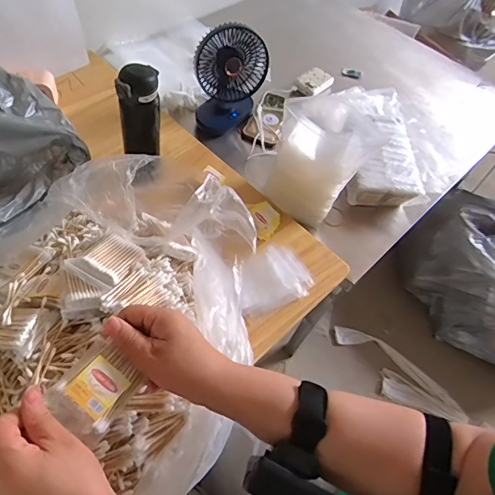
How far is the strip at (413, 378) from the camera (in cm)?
115.4
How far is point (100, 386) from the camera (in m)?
0.380
